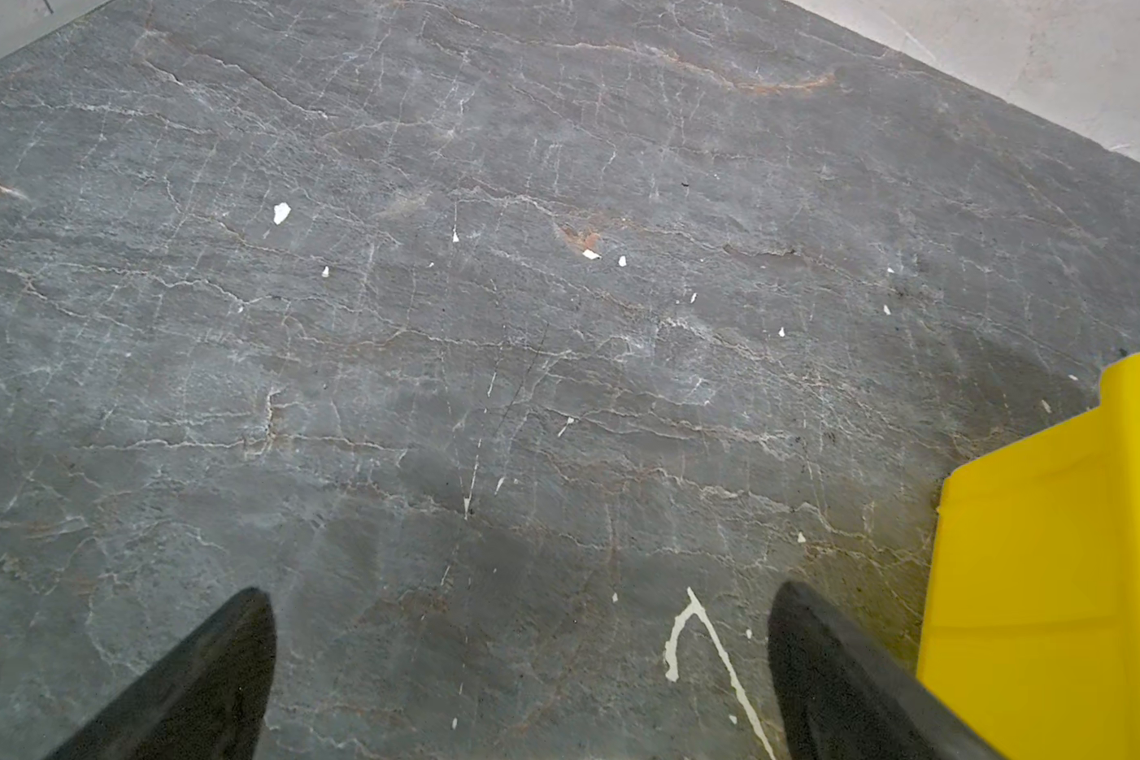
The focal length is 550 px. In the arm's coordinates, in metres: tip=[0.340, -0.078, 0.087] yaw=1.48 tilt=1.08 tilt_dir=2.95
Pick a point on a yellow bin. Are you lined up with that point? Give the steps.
Yellow bin: pixel (1112, 636)
Where the gripper would land, going straight down: (471, 671)
Offset right in the picture ≈ 0.129 m
Offset up in the picture ≈ 0.002 m
Picture right, in the arm's axes = (cos(yaw), sin(yaw)) = (cos(1.48), sin(1.48)) = (0.091, 0.996)
Picture up, in the arm's axes = (-sin(yaw), cos(yaw)) = (-0.996, 0.091)
Move = offset right × picture right + offset up × picture up = 0.129 × (0.091, 0.996) + 0.002 × (-0.996, 0.091) = (0.010, 0.129) m
Goal = tip + move = (0.340, -0.078) + (0.010, 0.129) = (0.350, 0.051) m
Length of the move = √(0.010² + 0.129²) = 0.129 m
Lined up (within 0.02 m)? 0.129 ≥ 0.02, so no
